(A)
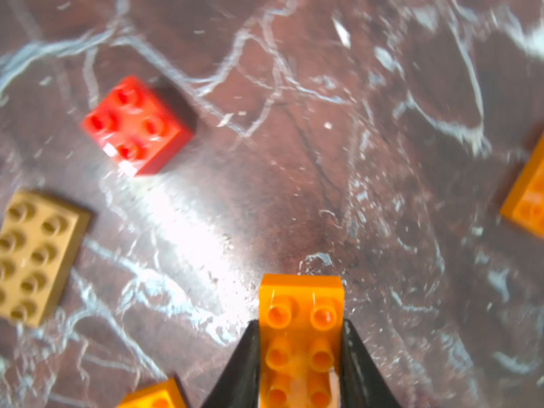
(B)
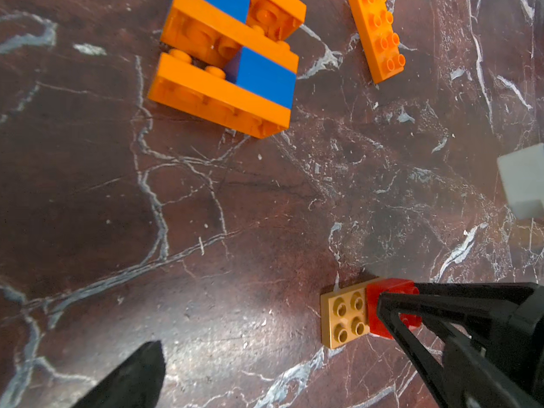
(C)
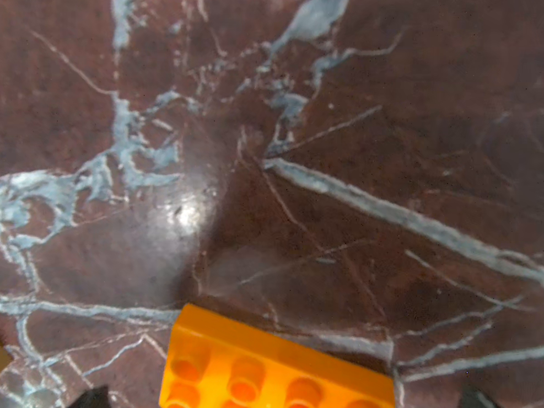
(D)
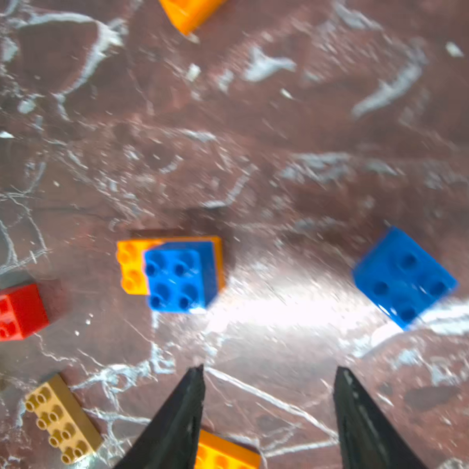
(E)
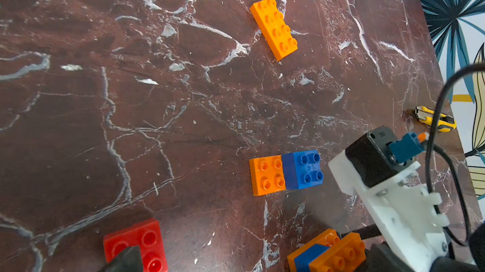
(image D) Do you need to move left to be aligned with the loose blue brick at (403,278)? No.
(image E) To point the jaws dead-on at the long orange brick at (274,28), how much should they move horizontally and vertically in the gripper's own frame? Right 2.4 cm, up 5.8 cm.
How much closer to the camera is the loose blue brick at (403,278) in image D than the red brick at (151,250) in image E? 3.1 cm.
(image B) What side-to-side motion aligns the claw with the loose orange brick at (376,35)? Right 6.0 cm.
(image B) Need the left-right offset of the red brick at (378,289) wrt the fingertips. Right 5.5 cm.
